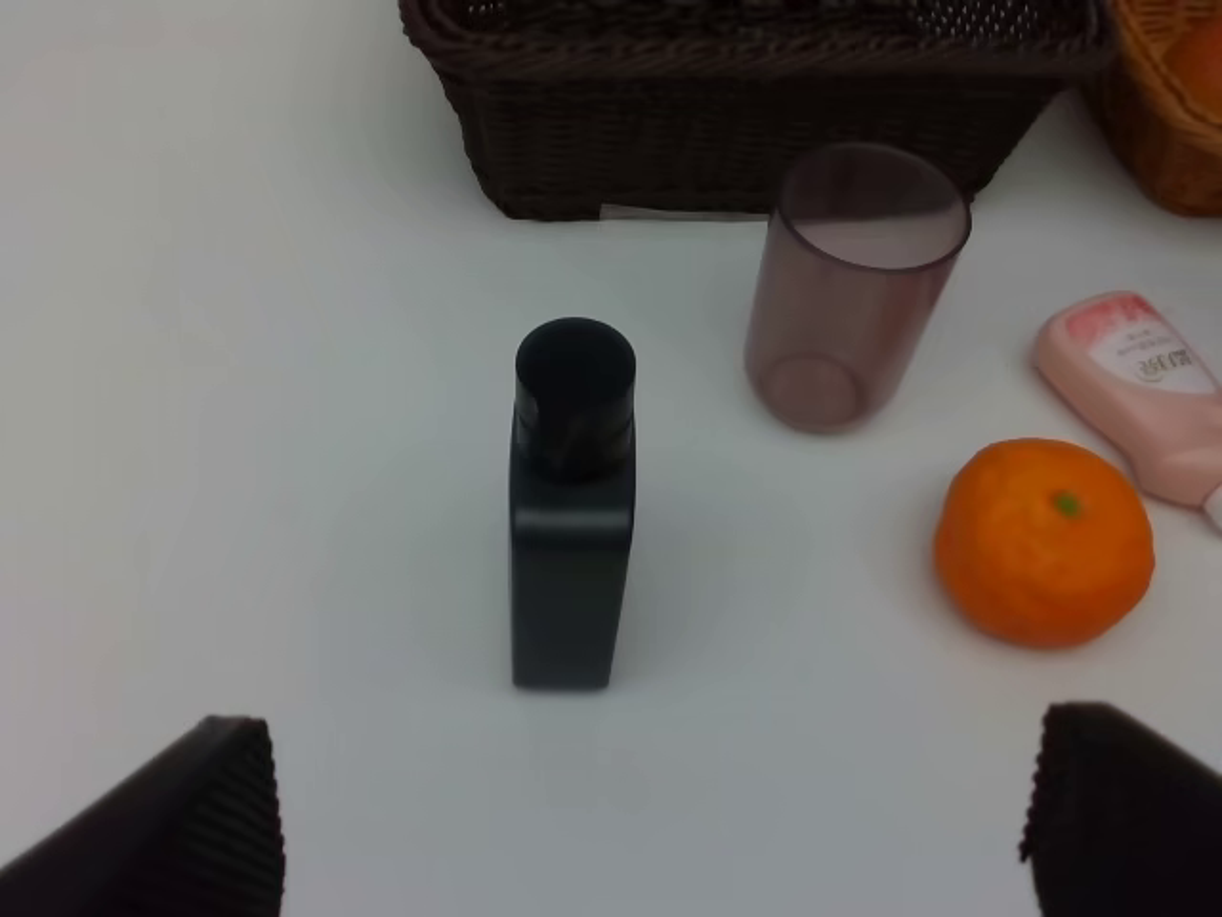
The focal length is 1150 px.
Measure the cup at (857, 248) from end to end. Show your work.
Actual span ≈ 11.3 cm
Edges: (777, 417), (904, 151)
Span in the image = √((904 - 777)² + (417 - 151)²) = 295 px
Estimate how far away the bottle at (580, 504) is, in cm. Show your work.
Actual span ≈ 3.3 cm
Edges: (508, 504), (634, 504)
Span in the image = 634 - 508 = 126 px
Depth = focal length · actual span / span in the image = 1150 · 3.3 / 126 = 30.1 cm
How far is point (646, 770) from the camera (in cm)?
38.2
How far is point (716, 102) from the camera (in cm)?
46.9
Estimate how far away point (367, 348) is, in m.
0.481
